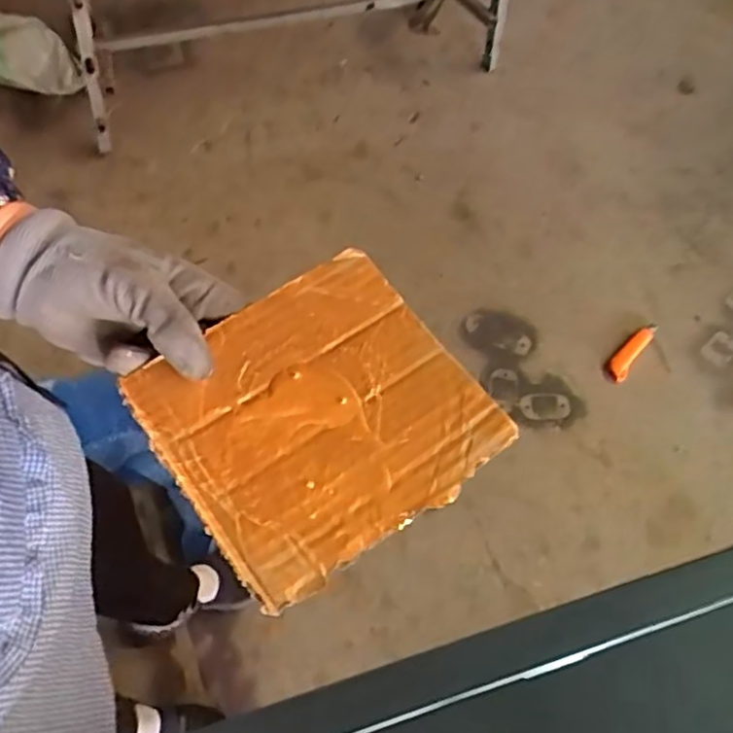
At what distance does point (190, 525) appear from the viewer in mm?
1227

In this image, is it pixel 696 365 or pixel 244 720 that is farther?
pixel 696 365

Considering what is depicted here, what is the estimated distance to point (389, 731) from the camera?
44.0 cm

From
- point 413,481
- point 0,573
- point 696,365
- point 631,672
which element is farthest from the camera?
point 696,365

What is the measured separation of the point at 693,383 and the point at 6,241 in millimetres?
1531

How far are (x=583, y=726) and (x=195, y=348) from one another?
0.357 m

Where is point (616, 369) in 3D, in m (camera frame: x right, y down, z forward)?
(0.580, 0.008, 1.559)

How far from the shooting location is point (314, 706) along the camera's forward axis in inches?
17.33

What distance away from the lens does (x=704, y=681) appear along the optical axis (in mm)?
467

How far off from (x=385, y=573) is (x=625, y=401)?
0.680 meters

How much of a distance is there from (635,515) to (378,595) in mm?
548

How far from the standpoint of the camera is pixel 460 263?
1816mm

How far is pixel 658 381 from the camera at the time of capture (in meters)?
1.551

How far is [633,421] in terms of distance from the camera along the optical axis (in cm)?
150.8

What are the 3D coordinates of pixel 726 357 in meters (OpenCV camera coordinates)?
(0.859, -0.022, 1.603)

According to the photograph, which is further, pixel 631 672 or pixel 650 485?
pixel 650 485

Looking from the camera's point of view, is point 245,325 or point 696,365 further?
point 696,365

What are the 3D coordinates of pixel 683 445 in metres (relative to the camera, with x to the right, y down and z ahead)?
(0.699, 0.174, 1.481)

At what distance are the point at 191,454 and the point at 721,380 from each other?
152.0 cm

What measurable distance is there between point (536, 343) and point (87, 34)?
51.49 inches

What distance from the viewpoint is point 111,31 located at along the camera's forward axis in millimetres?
1945

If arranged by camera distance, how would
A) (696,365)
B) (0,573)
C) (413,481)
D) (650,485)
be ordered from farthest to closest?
(696,365) → (650,485) → (0,573) → (413,481)

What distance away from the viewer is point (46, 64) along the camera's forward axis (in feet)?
6.508
